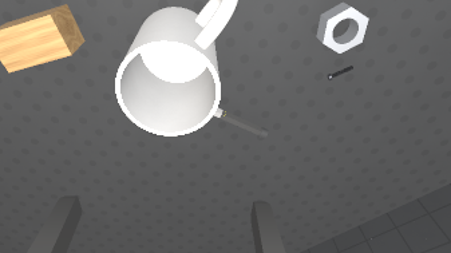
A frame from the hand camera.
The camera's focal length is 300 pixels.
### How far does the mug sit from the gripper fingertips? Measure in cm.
about 18.7 centimeters

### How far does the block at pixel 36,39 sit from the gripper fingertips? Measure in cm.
about 19.0 centimeters

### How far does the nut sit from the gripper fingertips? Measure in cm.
about 22.8 centimeters

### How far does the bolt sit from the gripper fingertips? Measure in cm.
about 23.3 centimeters

